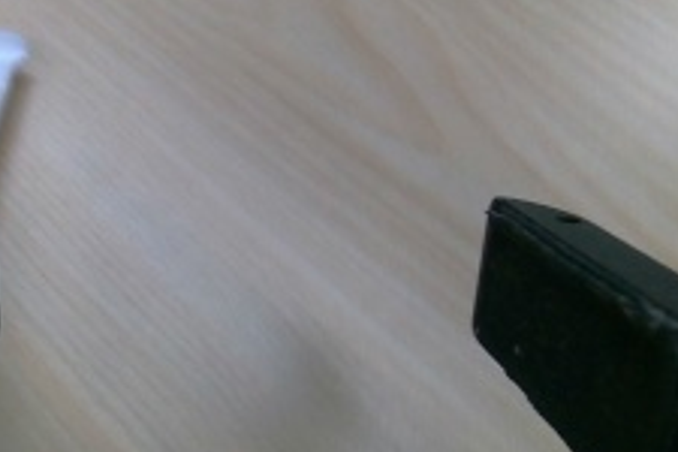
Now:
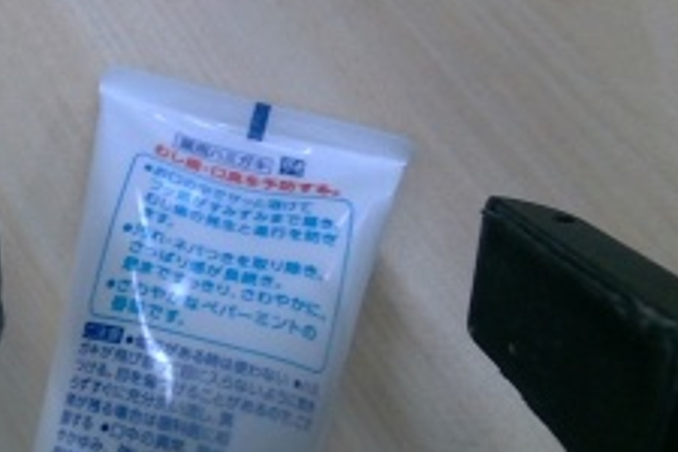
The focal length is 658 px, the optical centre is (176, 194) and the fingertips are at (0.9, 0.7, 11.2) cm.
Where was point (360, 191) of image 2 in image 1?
out of view
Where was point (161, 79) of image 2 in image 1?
out of view
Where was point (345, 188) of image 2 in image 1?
out of view
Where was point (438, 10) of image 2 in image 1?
out of view
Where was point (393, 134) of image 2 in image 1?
[10, 32]
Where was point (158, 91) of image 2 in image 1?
out of view
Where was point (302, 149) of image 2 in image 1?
out of view
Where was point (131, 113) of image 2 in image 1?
out of view
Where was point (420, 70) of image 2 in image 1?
out of view
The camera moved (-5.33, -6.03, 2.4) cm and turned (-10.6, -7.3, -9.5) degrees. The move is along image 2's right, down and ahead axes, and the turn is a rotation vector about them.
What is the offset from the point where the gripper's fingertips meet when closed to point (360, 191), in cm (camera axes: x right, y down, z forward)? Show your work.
Same point in image 1: out of view, so can't triangulate
Depth ≈ 12.3 cm
Right of the camera = (x - centre x) * depth / focal length = (360 - 176) * 12.3 / 658 = 3.4 cm
Down from the camera = (y - centre y) * depth / focal length = (191 - 194) * 12.3 / 658 = -0.1 cm
Offset = (right, down, depth) - fingertips = (3.4, -0.1, 12.3) - (0.9, 0.7, 11.2) = (2.5, -0.8, 1.1) cm
If I closed now, would that point be between the fingertips? maybe
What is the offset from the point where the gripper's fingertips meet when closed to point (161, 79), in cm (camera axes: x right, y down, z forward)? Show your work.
Same point in image 1: out of view, so can't triangulate
Depth ≈ 13.2 cm
Right of the camera = (x - centre x) * depth / focal length = (161 - 176) * 13.2 / 658 = -0.3 cm
Down from the camera = (y - centre y) * depth / focal length = (79 - 194) * 13.2 / 658 = -2.3 cm
Offset = (right, down, depth) - fingertips = (-0.3, -2.3, 13.2) - (0.9, 0.7, 11.2) = (-1.2, -3.0, 2.0) cm
If I closed now, would that point be between the fingertips? no
